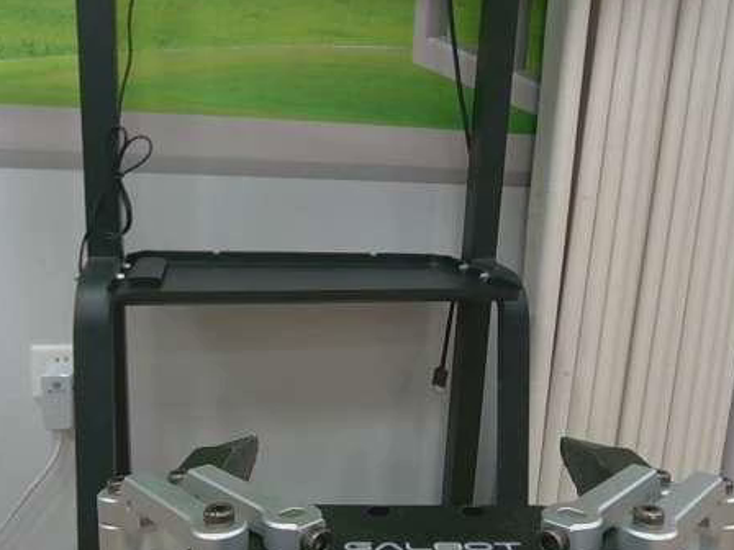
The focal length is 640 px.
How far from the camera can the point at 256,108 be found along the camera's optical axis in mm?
951

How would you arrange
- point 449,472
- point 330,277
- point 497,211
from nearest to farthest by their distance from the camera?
point 330,277 → point 497,211 → point 449,472

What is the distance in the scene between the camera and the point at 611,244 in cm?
95.0

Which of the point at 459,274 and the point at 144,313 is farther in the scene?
the point at 144,313

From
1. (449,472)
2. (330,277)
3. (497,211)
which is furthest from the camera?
(449,472)

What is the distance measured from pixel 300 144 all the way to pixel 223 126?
0.114 m

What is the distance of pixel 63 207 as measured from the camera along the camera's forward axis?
3.018ft

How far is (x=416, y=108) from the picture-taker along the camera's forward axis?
3.282 feet

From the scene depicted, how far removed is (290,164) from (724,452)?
895 mm

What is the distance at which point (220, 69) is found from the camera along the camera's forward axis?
3.050ft

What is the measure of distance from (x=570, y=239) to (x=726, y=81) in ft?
1.077

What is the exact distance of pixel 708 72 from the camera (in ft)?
3.067

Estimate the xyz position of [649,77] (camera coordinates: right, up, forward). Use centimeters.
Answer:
(40.5, 28.3, 92.0)

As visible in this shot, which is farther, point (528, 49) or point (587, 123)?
point (528, 49)

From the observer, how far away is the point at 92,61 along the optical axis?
30.14 inches

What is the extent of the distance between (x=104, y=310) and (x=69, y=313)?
26.4 cm

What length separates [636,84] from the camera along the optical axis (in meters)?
0.916

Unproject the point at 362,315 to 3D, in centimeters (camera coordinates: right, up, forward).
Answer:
(-0.7, -6.6, 104.8)

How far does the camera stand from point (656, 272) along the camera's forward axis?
38.61 inches

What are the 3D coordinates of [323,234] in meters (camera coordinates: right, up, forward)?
(-0.068, 0.062, 1.010)

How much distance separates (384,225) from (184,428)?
0.456 m

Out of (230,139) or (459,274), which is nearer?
(459,274)

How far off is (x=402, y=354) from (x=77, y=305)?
537mm
